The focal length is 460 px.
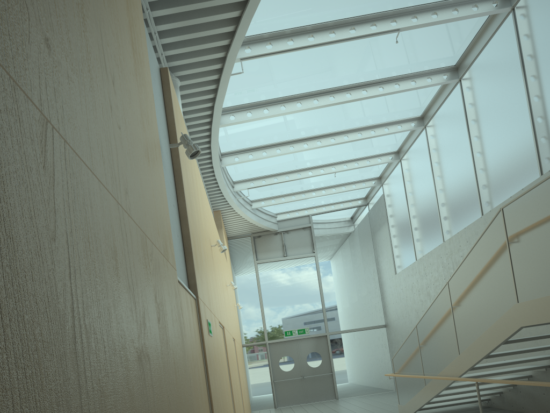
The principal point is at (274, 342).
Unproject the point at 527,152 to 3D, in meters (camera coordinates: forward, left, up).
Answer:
(6.64, -3.68, 2.77)

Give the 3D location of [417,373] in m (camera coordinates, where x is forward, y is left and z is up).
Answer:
(7.96, -2.49, -0.53)

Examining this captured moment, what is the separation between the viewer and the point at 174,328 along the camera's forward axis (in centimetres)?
251

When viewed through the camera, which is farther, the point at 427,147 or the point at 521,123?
the point at 427,147

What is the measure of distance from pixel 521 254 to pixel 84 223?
4.42 meters

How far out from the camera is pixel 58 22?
1.30 m

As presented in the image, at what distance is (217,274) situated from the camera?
6923mm

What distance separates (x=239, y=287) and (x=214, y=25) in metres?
9.66

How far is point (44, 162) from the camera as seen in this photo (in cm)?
107

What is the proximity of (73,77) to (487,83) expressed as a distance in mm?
8021

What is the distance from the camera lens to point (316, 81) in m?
7.70

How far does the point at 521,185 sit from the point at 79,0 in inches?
276

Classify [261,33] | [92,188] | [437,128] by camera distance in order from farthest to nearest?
[437,128], [261,33], [92,188]

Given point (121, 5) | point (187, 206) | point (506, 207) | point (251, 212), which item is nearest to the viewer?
point (121, 5)

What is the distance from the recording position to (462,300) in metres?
5.90

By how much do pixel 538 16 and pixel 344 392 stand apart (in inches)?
415

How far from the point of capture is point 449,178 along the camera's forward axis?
9135mm

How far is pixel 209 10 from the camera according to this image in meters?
5.06

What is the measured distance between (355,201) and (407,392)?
8479mm

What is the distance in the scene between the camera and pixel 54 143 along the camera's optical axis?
1.15 m

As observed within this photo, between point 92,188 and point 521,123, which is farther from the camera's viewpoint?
point 521,123

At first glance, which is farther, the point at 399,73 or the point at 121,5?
the point at 399,73

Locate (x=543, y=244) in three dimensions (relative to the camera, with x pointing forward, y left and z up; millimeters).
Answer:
(4164, -2448, 901)
